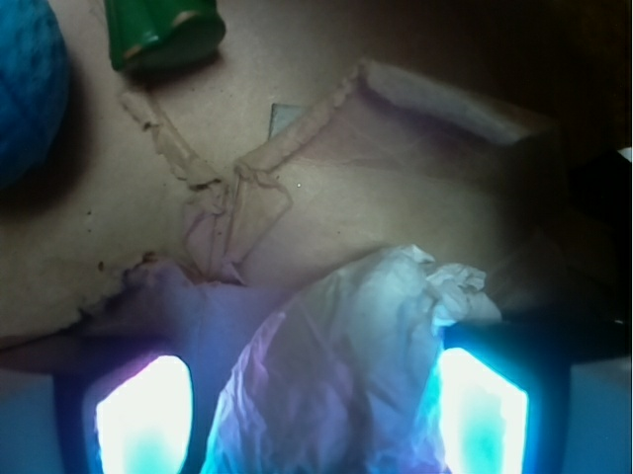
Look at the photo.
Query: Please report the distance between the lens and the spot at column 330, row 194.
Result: approximately 6.9 cm
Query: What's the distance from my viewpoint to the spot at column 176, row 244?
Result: approximately 6.7 cm
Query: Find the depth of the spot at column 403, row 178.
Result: approximately 7.0 cm
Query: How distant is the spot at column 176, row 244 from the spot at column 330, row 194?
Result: approximately 3.4 cm
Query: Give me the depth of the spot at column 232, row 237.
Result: approximately 6.8 cm
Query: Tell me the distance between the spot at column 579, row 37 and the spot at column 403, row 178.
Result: approximately 5.2 cm
